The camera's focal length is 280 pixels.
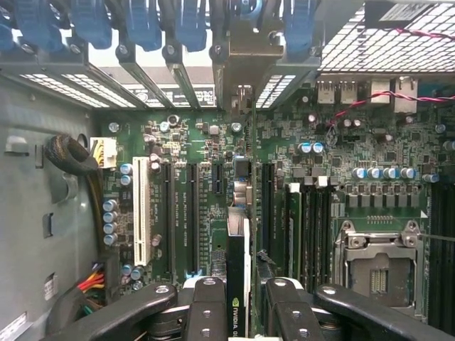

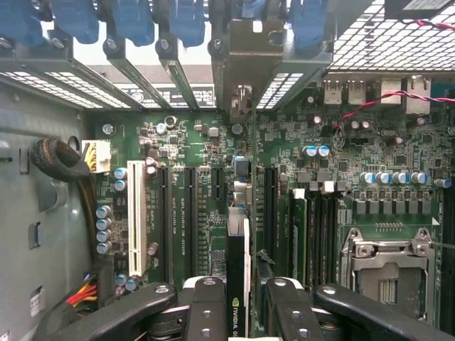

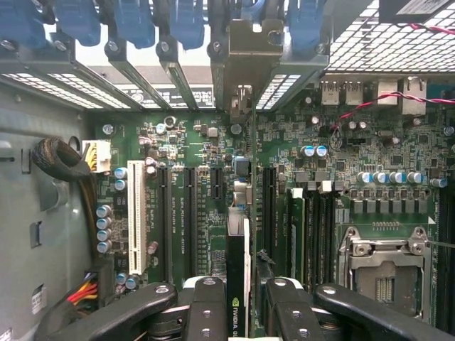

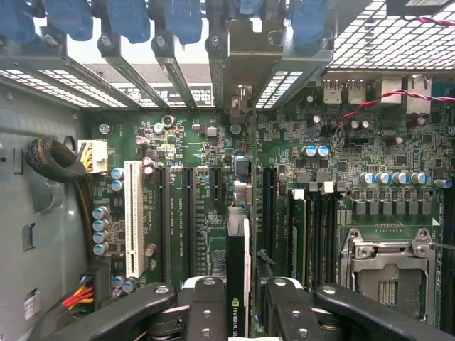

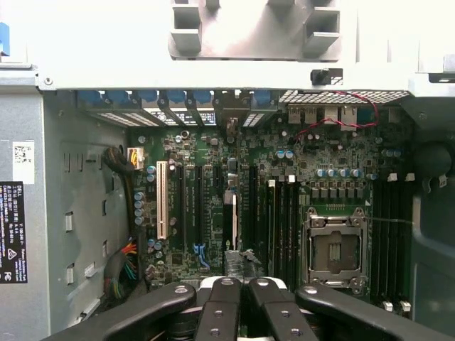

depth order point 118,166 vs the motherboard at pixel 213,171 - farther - the motherboard at pixel 213,171
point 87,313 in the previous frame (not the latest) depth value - 19 cm
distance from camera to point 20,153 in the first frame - 15 cm
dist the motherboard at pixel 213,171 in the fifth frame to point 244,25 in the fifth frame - 18 cm
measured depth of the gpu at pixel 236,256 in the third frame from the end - 12 cm
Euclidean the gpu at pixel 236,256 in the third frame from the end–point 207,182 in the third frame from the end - 10 cm
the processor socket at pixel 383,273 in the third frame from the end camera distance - 22 cm
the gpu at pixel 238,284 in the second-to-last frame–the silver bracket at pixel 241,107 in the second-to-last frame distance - 10 cm
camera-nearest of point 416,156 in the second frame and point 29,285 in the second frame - point 29,285 in the second frame
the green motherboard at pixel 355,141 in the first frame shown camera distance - 23 cm
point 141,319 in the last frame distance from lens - 9 cm
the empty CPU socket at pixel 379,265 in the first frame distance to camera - 23 cm
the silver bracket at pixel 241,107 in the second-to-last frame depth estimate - 17 cm
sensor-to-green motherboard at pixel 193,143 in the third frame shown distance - 22 cm
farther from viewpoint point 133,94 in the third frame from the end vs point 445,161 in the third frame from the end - point 445,161 in the third frame from the end
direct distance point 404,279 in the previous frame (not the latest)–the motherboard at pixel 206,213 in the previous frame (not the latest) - 16 cm
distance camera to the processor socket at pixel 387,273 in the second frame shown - 22 cm
